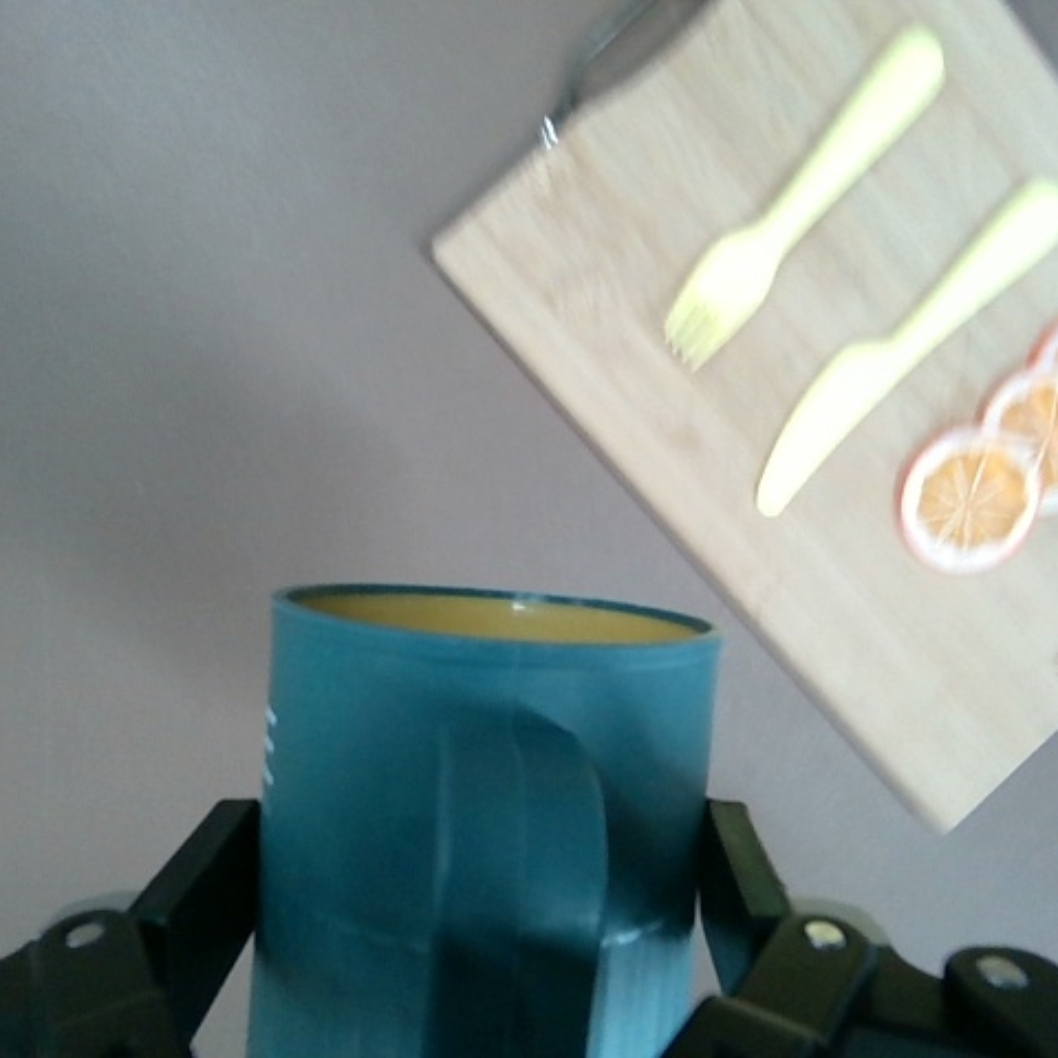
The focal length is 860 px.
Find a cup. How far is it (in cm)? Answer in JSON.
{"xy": [486, 776], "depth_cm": 9.6}
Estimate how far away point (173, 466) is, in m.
0.331
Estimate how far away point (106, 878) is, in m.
0.342
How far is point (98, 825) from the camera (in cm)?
34.0
